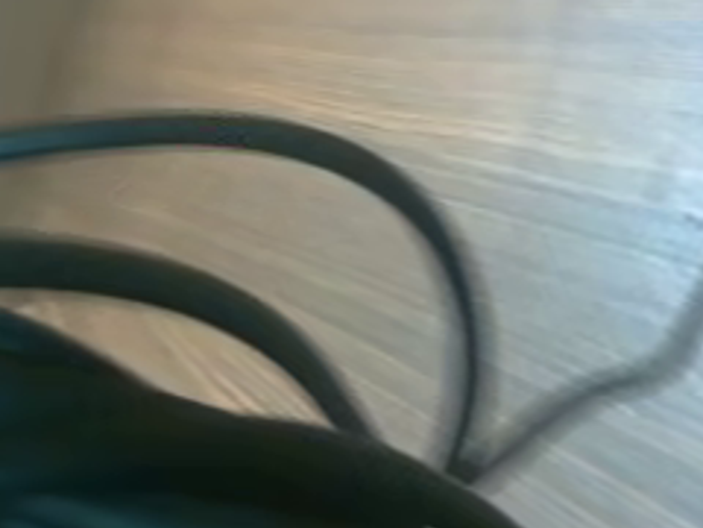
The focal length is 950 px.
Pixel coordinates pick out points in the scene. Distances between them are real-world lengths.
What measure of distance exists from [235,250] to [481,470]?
0.21 meters

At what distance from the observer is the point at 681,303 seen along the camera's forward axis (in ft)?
0.93

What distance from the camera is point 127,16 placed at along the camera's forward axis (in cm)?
74.7

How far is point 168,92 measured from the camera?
0.63 m

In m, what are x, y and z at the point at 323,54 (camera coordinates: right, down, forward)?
(-0.015, -0.107, 0.479)

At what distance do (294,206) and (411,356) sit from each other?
0.406ft

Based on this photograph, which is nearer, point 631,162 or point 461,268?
point 631,162

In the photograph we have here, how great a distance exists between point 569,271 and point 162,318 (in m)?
0.29

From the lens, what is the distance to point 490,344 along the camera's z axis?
13.32 inches

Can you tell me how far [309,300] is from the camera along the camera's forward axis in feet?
1.43

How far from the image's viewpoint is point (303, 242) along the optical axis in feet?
1.48

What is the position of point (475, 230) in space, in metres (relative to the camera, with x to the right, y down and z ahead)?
(0.045, -0.013, 0.359)

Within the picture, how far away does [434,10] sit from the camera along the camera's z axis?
0.41 meters

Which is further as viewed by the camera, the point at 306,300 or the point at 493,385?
the point at 306,300

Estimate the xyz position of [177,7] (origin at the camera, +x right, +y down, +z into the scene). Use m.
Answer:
(-0.125, -0.184, 0.659)

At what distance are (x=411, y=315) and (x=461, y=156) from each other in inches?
2.53

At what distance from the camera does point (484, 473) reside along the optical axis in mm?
327

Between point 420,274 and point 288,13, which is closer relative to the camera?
point 420,274

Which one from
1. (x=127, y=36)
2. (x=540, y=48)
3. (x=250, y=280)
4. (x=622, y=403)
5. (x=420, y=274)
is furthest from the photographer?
(x=127, y=36)

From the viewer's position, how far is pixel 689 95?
297mm

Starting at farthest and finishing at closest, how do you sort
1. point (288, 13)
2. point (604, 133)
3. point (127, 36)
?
1. point (127, 36)
2. point (288, 13)
3. point (604, 133)

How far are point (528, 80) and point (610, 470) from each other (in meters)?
0.14

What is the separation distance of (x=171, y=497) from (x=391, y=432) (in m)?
0.30
